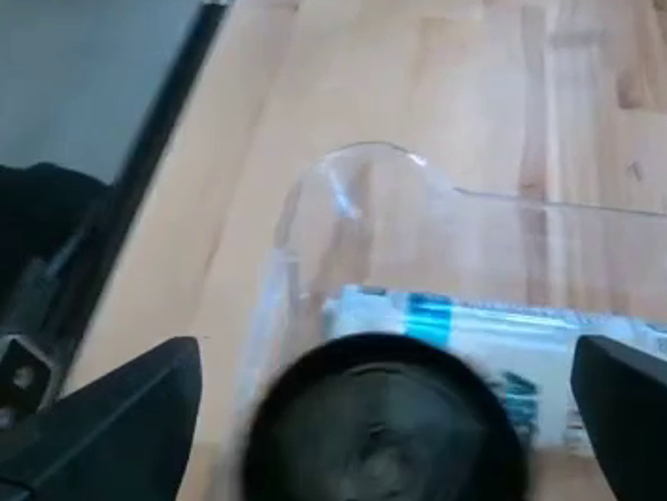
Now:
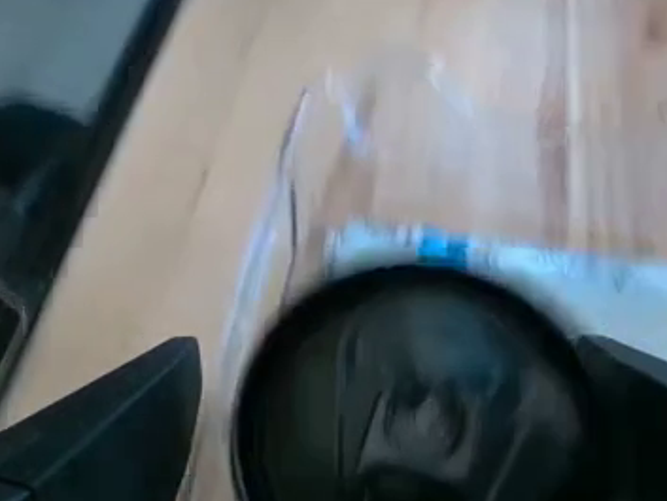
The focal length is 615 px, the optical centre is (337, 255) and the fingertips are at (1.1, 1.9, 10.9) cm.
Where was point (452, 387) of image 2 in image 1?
[407, 442]
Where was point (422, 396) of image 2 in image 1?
[381, 448]
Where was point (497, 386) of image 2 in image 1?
[443, 442]
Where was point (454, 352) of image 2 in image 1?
[411, 413]
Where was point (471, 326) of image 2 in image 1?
[426, 392]
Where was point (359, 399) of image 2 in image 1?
[338, 450]
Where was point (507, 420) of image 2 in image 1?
[448, 469]
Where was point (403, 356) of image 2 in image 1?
[372, 415]
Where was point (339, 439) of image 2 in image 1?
[321, 481]
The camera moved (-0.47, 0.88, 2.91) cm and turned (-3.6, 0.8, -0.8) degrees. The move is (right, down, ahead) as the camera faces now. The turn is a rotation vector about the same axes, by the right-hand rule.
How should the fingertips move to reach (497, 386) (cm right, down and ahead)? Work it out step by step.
Same point in image 1: (443, 442)
Lens distortion: small
With the camera's turn undone = (443, 442) rotated by (3.6, -0.8, 0.8) degrees = (430, 402)
Disparity in x = 430 - 497 = -67 px
Pixels from centre = 430 - 337 = 93 px
Depth = (focal length * move right - pixels from centre * move ahead) / disparity = (615 * (-0.47) - 93 * 2.91) / (-67) = (-289.05 - 270.63) / (-67) = -559.68 / (-67) = 8.4 cm
Right of the camera = (x - centre x) * depth / focal length = (497 - 337) * 8.4 / 615 = 2.2 cm
Down from the camera = (y - centre y) * depth / focal length = (386 - 255) * 8.4 / 615 = 1.8 cm
From the fingertips = (right, down, depth) - fingertips = (2.2, 1.8, 8.4) - (1.1, 1.9, 10.9) = (1.1, -0.1, -2.5) cm
Between the fingers? yes
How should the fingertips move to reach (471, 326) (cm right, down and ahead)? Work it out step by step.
Same point in image 1: (426, 392)
Lens distortion: small
With the camera's turn undone = (426, 392) rotated by (3.6, -0.8, 0.8) degrees = (415, 353)
Disparity in x = 415 - 471 = -56 px
Pixels from centre = 415 - 337 = 78 px
Depth = (focal length * move right - pixels from centre * move ahead) / disparity = (615 * (-0.47) - 78 * 2.91) / (-56) = (-289.05 - 226.98) / (-56) = -516.03 / (-56) = 9.2 cm
Right of the camera = (x - centre x) * depth / focal length = (471 - 337) * 9.2 / 615 = 2.0 cm
Down from the camera = (y - centre y) * depth / focal length = (326 - 255) * 9.2 / 615 = 1.1 cm
From the fingertips = (right, down, depth) - fingertips = (2.0, 1.1, 9.2) - (1.1, 1.9, 10.9) = (0.9, -0.8, -1.7) cm
Between the fingers? maybe
